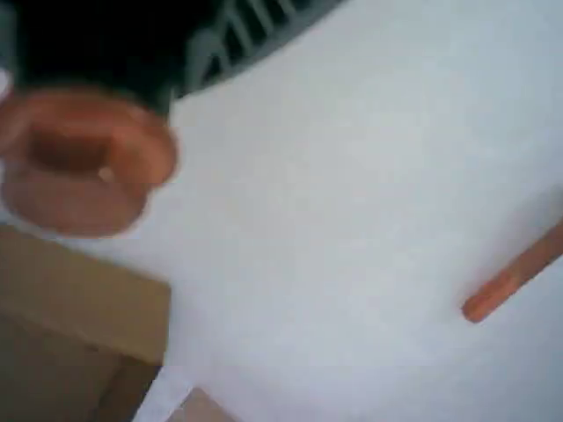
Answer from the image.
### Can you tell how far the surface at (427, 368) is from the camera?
roughly 255 millimeters

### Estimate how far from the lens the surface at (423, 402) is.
roughly 244 millimeters

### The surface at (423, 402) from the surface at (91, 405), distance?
roughly 201 millimeters

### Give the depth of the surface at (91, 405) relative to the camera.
roughly 240 millimeters

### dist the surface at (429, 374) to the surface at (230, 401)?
roughly 126 millimeters

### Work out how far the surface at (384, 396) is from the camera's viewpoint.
roughly 246 millimeters

